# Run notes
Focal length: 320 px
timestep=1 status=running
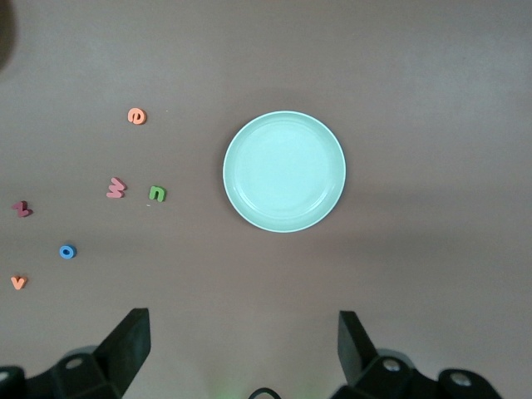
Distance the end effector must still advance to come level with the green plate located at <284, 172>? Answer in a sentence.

For the fingertips to be even with the green plate located at <284, 172>, the arm must advance 38.6 cm.

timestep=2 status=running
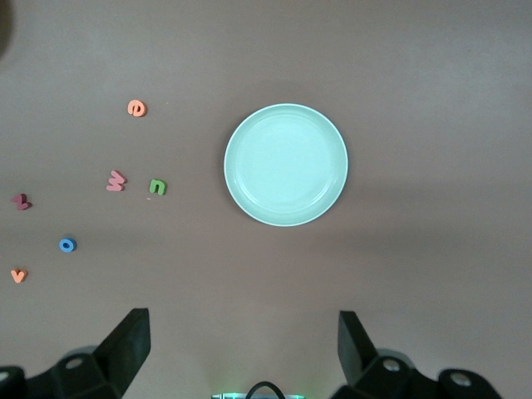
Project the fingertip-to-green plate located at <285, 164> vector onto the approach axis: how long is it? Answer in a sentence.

Measured along the approach axis, the fingertips are short of the green plate located at <285, 164> by 38.2 cm.

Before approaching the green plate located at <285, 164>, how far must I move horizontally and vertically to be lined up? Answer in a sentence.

The end effector points straight at the green plate located at <285, 164> after shifting 4.3 cm right and 7.7 cm up.

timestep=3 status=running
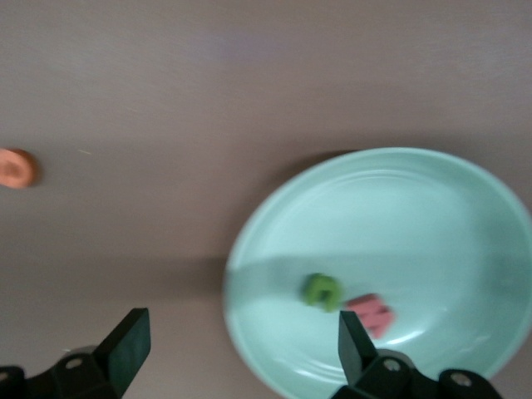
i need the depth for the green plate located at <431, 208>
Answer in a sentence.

The estimated depth of the green plate located at <431, 208> from the camera is 20.6 cm.

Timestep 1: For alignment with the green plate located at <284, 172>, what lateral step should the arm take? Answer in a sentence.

The off-center distance of the green plate located at <284, 172> from the gripper centerline is 4.2 cm right.

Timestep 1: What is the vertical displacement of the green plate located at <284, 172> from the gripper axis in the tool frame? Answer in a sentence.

According to the wrist camera, the green plate located at <284, 172> sits relative to the claw's center line at 6.3 cm up.

